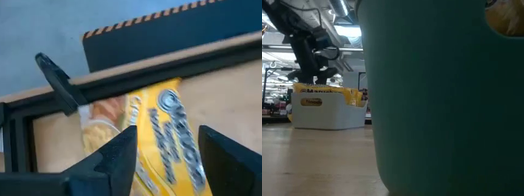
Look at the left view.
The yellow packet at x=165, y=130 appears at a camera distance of 18.6 cm.
